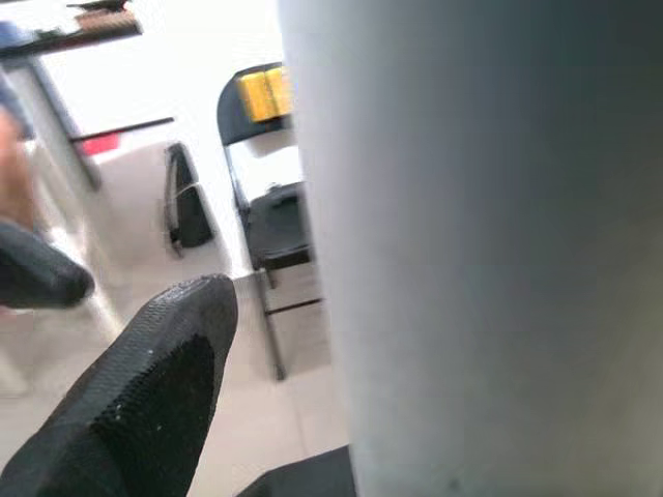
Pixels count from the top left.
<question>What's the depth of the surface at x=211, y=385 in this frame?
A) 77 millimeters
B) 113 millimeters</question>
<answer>A</answer>
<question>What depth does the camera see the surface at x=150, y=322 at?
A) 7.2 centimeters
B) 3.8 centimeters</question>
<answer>A</answer>
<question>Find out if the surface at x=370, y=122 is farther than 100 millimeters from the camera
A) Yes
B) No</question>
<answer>B</answer>
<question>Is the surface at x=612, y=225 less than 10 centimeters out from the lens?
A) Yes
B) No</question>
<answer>A</answer>
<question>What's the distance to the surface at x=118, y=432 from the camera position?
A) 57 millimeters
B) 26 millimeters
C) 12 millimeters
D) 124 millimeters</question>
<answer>A</answer>
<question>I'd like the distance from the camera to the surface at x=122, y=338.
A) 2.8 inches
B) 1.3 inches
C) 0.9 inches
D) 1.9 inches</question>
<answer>A</answer>
